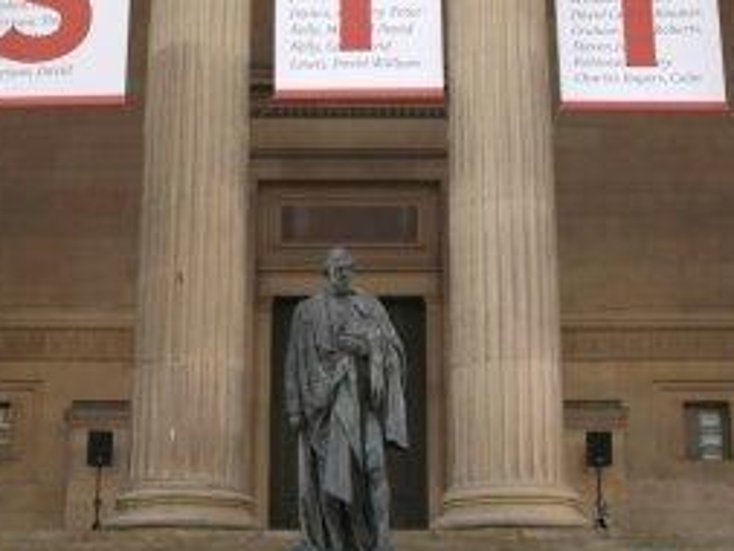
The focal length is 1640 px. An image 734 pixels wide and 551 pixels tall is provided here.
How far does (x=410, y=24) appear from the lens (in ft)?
57.5

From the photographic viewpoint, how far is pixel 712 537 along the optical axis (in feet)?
54.1

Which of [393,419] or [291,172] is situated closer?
[393,419]

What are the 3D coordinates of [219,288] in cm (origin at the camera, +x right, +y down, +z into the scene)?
(-160, 14, 1780)

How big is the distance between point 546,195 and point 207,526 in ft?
17.2

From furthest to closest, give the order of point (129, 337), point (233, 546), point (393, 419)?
point (129, 337) → point (233, 546) → point (393, 419)

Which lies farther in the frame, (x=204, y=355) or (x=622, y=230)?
(x=622, y=230)

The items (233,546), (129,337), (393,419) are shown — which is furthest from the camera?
(129,337)

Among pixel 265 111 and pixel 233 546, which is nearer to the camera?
pixel 233 546

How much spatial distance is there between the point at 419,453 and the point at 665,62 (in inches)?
340

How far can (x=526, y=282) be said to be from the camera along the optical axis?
58.2 ft

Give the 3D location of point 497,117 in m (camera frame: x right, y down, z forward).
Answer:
(1.46, -1.77, 18.34)

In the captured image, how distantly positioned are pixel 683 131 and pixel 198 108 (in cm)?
1041

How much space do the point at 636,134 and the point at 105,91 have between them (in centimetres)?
1129

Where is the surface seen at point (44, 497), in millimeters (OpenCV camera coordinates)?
(-4756, 3282, 24353)

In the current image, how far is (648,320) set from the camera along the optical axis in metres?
25.1

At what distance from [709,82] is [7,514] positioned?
1256 centimetres

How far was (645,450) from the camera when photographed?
24.5 metres

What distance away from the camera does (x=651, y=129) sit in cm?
2619

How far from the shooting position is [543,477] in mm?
17152

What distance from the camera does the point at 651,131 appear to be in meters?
26.2

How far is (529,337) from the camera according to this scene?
17.6 metres

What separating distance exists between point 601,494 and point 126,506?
9137mm
